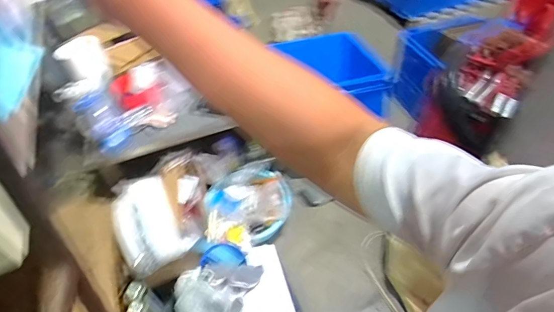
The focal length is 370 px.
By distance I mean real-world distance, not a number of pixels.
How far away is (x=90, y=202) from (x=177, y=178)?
374 millimetres

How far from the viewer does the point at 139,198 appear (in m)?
1.42

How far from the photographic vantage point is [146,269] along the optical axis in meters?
1.24

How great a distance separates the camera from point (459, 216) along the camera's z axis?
22.9 centimetres

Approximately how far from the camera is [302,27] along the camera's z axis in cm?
226.0

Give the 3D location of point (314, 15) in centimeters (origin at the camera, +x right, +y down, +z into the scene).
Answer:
(24.6, -91.2, 237.2)

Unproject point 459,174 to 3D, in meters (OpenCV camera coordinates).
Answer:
(0.121, 0.012, 0.242)

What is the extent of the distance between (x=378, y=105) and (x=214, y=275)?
152.3 centimetres

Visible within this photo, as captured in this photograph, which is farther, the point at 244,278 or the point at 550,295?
the point at 244,278

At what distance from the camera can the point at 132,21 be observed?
0.894 ft

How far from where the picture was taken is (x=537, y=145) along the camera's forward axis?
1.05m

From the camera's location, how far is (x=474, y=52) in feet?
4.08

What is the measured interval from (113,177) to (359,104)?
132.0 cm

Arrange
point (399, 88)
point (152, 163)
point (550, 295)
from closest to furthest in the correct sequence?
point (550, 295)
point (152, 163)
point (399, 88)

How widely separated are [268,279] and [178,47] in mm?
1242

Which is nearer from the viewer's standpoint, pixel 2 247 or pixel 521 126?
pixel 2 247

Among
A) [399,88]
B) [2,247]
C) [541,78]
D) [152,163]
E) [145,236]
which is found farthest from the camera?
[399,88]

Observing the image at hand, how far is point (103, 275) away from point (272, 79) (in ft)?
4.57

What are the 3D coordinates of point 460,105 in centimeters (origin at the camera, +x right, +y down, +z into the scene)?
(57.2, -15.7, 113.7)

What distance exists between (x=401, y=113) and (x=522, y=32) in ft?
3.16

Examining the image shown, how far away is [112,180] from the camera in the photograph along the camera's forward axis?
1.43 m

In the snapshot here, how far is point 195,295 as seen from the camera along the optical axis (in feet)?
3.87
